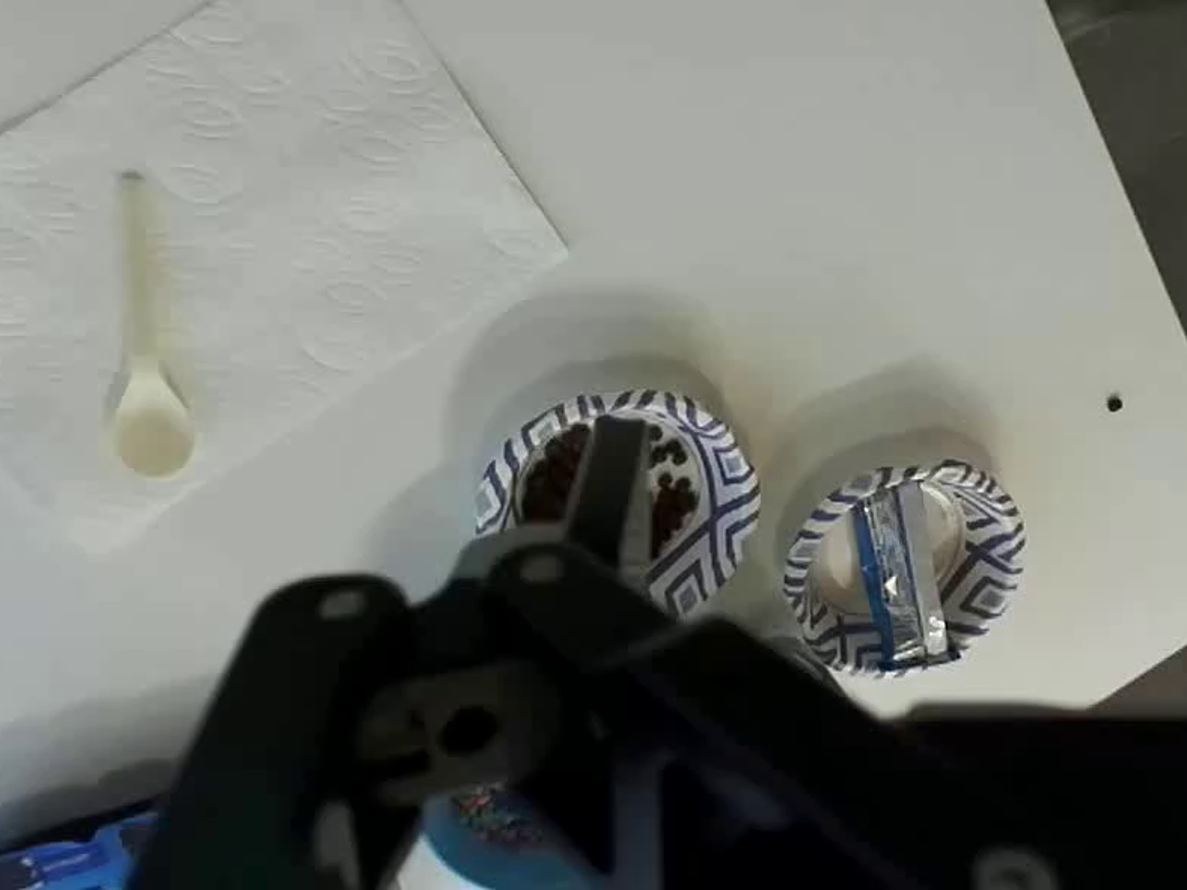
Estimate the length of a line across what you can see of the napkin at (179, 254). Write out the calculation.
True size ≈ 18.3 cm
Endpoints: (72, 90), (293, 427)
Apparent size = √((293 - 72)² + (427 - 90)²) = 403 px
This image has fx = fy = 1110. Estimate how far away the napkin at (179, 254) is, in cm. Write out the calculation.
Distance from the camera = focal length × true size / apparent size = 1110 × 18.3 / 403 = 50.4 cm
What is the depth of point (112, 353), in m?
0.525
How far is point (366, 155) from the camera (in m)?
0.519
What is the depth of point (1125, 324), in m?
0.659
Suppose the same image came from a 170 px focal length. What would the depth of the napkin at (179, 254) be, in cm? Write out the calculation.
Distance from the camera = focal length × true size / apparent size = 170 × 18.3 / 403 = 7.7 cm
